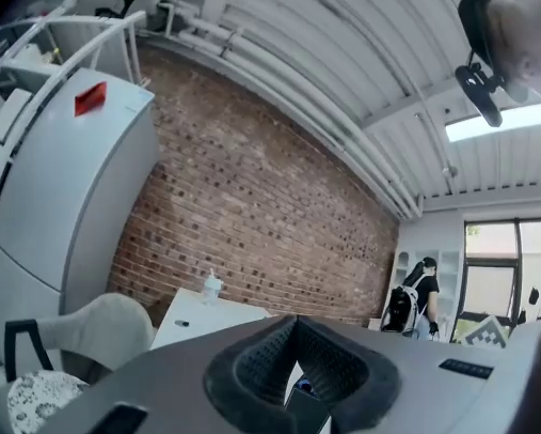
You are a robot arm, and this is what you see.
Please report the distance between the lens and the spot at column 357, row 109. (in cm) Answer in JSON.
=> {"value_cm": 151.7}
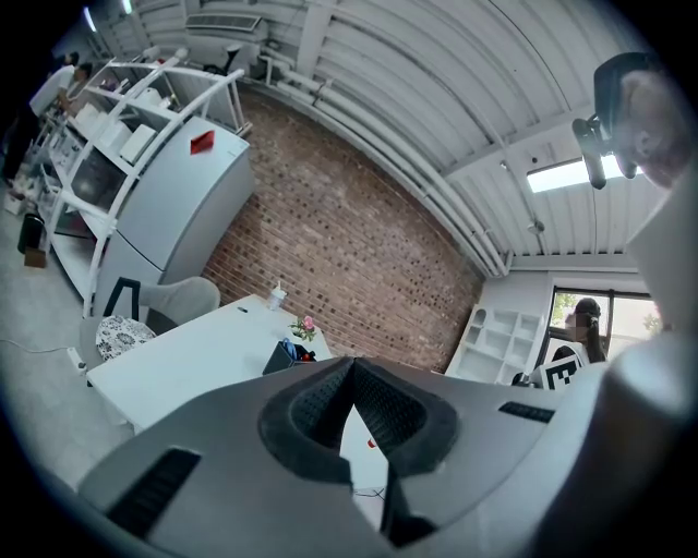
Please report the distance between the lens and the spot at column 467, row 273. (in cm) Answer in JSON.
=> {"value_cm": 227.6}
